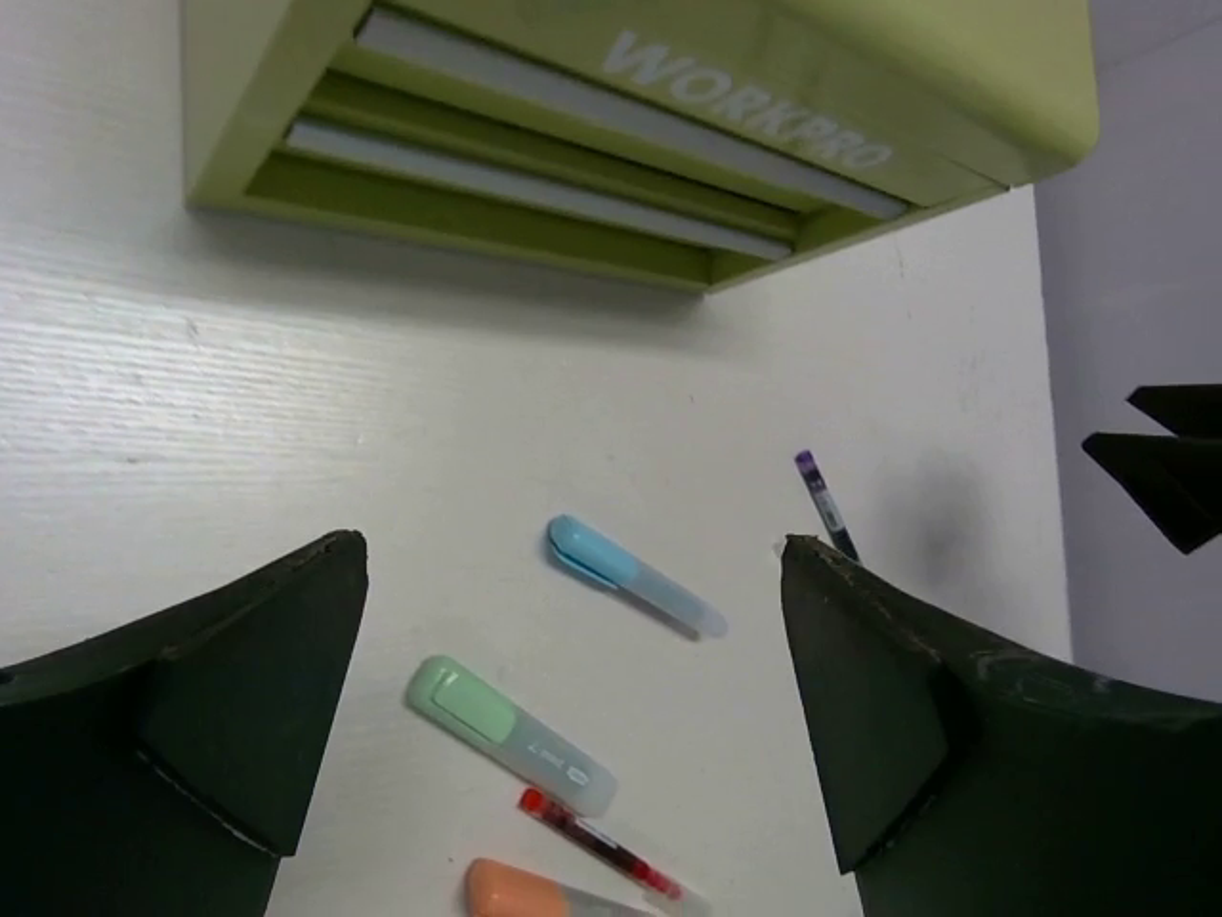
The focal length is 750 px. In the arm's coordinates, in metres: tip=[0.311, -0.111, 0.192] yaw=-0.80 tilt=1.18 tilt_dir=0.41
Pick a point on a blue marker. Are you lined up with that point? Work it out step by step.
Blue marker: at (804, 459)
Going straight down, the gripper lands at: (284, 566)
Offset right in the picture ≈ 0.318 m
Offset up in the picture ≈ 0.073 m
Picture right, in the arm's axes = (cos(yaw), sin(yaw)) = (cos(-0.80), sin(-0.80)) = (0.697, -0.717)
Picture up, in the arm's axes = (-sin(yaw), cos(yaw)) = (0.717, 0.697)
Move = offset right × picture right + offset up × picture up = 0.318 × (0.697, -0.717) + 0.073 × (0.717, 0.697) = (0.274, -0.177) m
Target = tip + move = (0.311, -0.111) + (0.274, -0.177) = (0.585, -0.288) m
Length of the move = √(0.274² + (-0.177)²) = 0.326 m
Lined up (within 0.02 m)? 0.326 ≥ 0.02, so no
